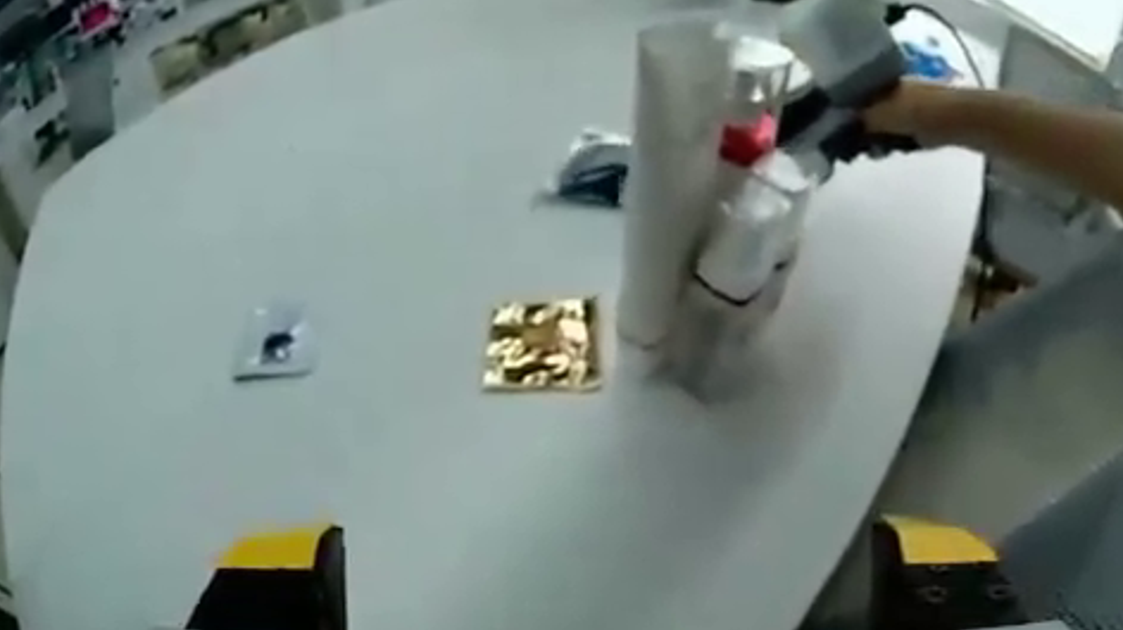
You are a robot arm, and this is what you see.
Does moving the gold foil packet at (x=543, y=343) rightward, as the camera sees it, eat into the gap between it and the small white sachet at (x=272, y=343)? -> No.
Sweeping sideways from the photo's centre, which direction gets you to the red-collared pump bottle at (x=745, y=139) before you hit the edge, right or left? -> Right.
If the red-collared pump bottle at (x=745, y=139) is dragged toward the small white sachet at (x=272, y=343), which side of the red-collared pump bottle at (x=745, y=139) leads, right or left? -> Left.
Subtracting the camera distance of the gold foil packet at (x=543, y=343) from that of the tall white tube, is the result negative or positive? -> Negative.
